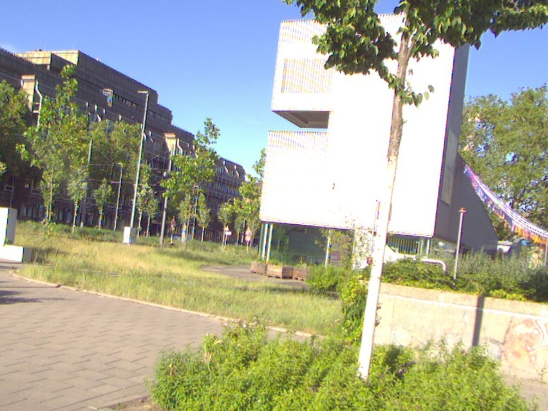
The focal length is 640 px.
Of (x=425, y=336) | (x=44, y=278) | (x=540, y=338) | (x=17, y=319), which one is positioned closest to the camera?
(x=17, y=319)

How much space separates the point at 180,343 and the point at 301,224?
91.1ft

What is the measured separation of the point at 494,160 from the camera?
74.3 metres

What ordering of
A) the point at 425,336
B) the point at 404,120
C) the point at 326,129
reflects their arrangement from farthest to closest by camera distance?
the point at 326,129 > the point at 425,336 > the point at 404,120

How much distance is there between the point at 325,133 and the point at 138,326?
27.7m

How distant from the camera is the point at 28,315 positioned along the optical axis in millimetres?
8014

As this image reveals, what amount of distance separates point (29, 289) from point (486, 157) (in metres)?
73.8

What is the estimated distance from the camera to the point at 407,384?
19.9 ft

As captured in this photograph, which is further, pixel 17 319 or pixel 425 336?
pixel 425 336

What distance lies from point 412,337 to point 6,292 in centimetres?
627

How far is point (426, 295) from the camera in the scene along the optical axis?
8904 millimetres

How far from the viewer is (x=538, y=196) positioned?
6957cm

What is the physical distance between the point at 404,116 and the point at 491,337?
164 inches

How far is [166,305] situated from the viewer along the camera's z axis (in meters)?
10.6

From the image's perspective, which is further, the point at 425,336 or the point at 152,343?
the point at 425,336

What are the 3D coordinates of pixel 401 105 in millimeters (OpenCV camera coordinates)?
(1029, -786, 5481)

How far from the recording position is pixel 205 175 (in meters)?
36.8

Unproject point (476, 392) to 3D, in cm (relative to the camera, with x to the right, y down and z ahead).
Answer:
(144, 130, 471)

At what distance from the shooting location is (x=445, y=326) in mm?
8753

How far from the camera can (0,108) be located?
76967 millimetres

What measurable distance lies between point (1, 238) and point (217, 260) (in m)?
18.7

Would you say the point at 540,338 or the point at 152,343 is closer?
the point at 152,343

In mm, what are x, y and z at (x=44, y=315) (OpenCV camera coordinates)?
(-3084, 1415, 8173)
